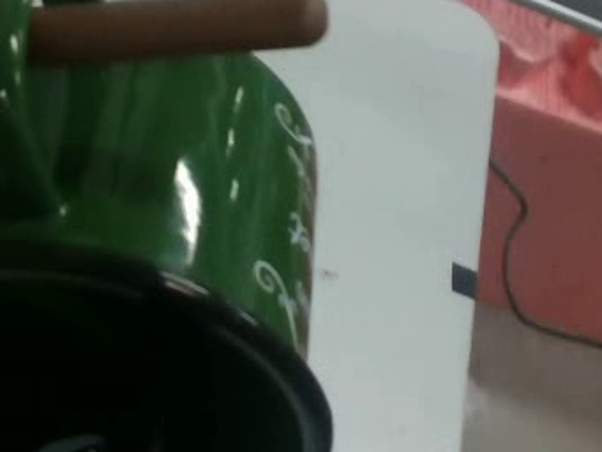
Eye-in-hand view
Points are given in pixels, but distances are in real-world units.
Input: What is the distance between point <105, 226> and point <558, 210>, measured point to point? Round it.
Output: 39 inches
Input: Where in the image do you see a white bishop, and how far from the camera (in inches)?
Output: I can't find the white bishop in this picture.
